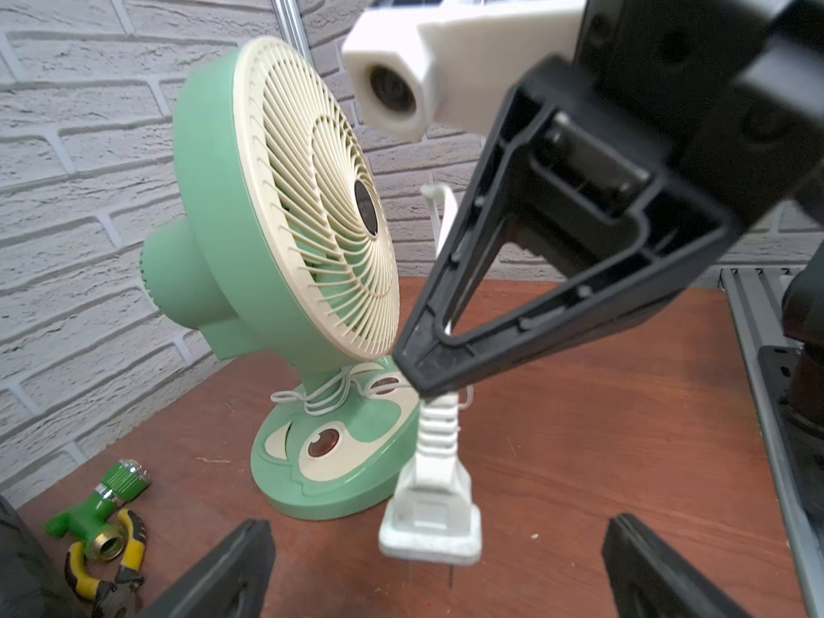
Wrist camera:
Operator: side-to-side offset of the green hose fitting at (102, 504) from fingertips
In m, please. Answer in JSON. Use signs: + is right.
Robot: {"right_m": -0.336}
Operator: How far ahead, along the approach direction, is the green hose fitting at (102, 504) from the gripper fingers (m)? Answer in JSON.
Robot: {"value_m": 0.174}
